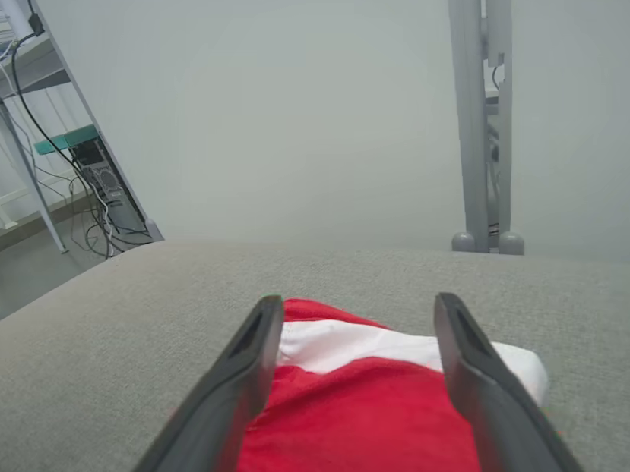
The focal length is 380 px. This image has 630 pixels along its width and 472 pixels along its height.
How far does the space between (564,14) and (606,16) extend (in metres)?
0.045

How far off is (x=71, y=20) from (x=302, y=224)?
712 mm

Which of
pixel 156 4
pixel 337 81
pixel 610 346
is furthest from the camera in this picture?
pixel 156 4

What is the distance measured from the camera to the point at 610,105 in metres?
0.445

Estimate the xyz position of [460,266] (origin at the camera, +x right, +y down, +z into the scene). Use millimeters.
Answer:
(133, 28, 332)

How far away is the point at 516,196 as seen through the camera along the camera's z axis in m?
0.569

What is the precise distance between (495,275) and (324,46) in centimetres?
48.5

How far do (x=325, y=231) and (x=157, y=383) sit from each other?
0.574 meters

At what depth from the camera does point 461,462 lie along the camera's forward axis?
4.89 inches

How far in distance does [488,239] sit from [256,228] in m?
0.553

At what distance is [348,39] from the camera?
1.968 feet

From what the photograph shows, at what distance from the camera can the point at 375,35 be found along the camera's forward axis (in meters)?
0.573

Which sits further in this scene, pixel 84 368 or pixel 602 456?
pixel 84 368

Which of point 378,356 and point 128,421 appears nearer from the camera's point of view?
point 378,356

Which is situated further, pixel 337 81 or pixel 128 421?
pixel 337 81

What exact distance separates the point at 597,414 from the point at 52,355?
439 millimetres

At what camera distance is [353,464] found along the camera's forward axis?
5.49 inches

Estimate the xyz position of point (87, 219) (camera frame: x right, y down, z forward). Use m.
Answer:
(-1.337, -0.090, 2.365)

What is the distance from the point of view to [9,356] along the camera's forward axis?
0.395 m

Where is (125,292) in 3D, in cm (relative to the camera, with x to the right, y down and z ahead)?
(-22.2, 6.7, 45.8)

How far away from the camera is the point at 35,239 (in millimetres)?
2346

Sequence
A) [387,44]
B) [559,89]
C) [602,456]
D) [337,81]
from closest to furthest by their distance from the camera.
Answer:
[602,456] → [559,89] → [387,44] → [337,81]

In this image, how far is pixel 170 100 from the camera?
89.6 centimetres
